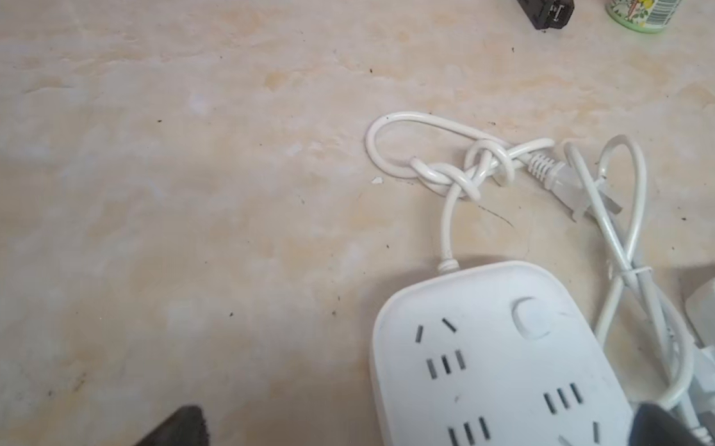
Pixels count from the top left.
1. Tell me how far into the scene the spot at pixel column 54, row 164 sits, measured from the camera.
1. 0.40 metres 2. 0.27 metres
2. 0.27 metres
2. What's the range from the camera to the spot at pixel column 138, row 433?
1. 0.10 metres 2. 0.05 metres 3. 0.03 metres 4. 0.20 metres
4. 0.20 metres
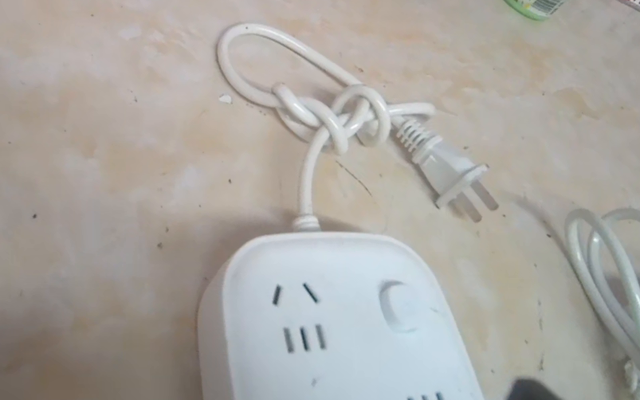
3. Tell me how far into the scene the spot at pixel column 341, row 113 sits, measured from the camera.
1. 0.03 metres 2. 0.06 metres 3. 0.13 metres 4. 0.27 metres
4. 0.27 metres
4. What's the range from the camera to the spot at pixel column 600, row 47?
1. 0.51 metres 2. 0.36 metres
1. 0.51 metres
